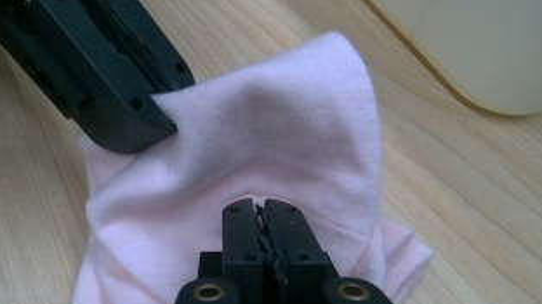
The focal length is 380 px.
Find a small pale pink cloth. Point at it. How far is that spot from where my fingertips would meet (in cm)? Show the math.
Where the fingertips would meet: at (256, 226), depth ≈ 11.2 cm
Small pale pink cloth: at (277, 139), depth ≈ 8.6 cm
Ahead = object depth - fingertip depth = 8.6 - 11.2 = -2.6 cm
Right of the fingertips ≈ 0.2 cm
Down from the fingertips ≈ -2.1 cm
Total distance = √(ahead² + right² + down²) = √((-2.6)² + 0.2² + (-2.1)²) = 3.3 cm
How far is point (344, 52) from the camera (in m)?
0.080
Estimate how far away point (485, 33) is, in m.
0.138
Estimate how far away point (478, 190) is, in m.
0.138
